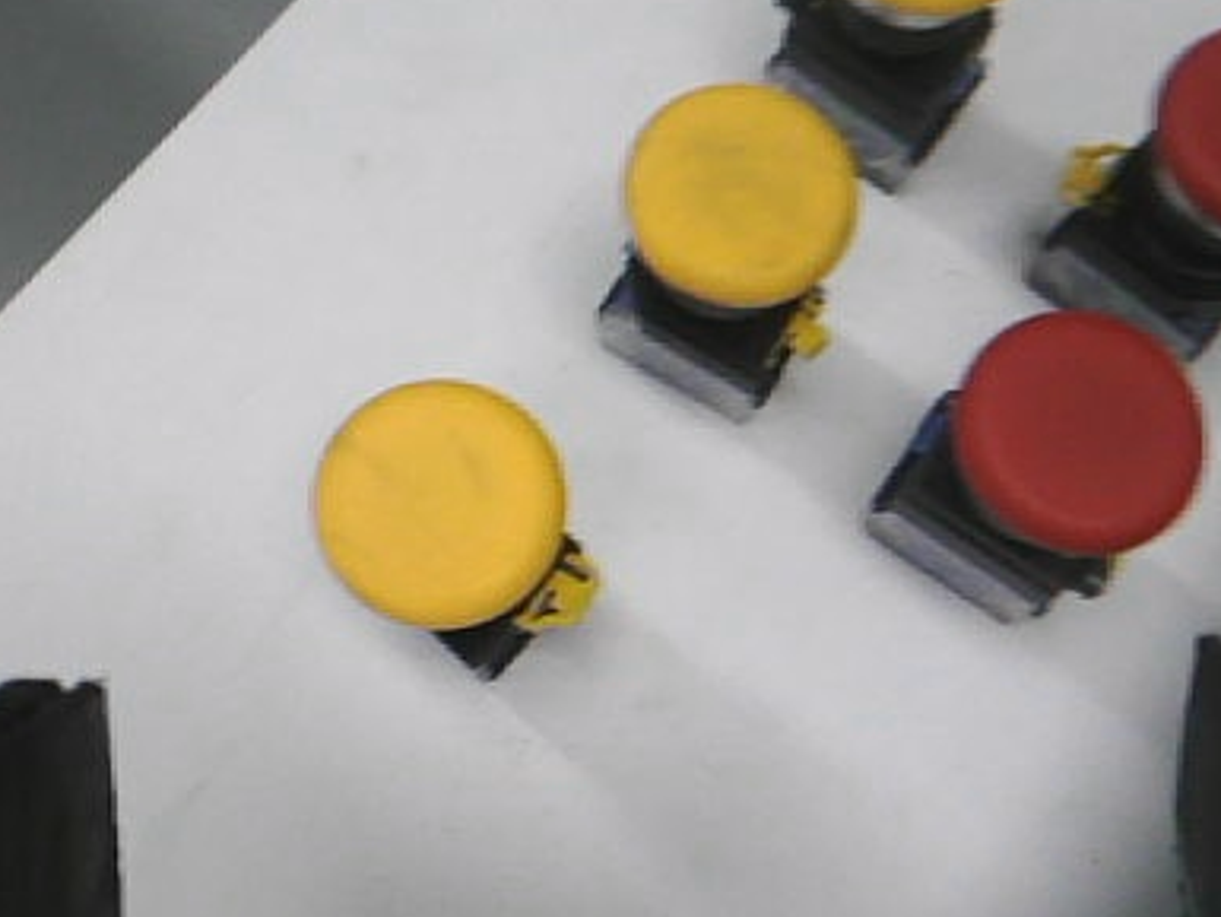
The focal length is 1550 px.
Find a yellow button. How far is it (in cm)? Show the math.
Pixel: (740, 182)
Opposite edges: (629, 198), (854, 198)
Span in the image = 854 - 629 = 225 px
Real span ≈ 3.6 cm
Depth = focal length · real span / span in the image = 1550 · 3.6 / 225 = 24.8 cm
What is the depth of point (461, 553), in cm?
23.0
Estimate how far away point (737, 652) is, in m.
0.30
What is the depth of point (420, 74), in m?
0.33
